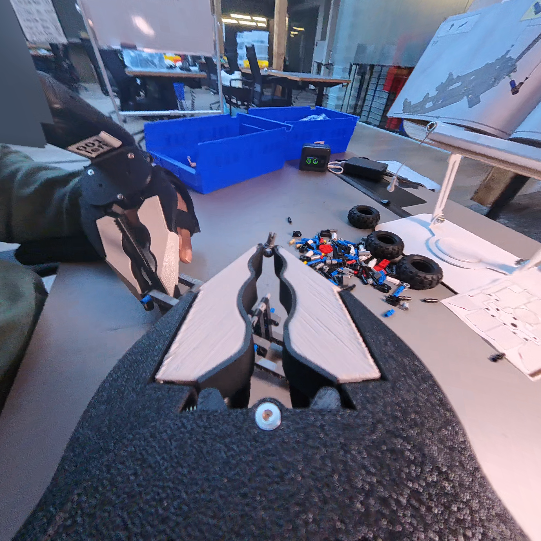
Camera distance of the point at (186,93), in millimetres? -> approx. 3404 mm
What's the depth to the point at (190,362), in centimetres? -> approx. 6.7 cm
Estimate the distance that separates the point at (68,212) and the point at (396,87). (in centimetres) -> approx. 559.5 cm
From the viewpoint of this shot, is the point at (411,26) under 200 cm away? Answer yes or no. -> no
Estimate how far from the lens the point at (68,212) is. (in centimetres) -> approx. 31.0 cm
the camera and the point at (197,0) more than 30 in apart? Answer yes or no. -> yes
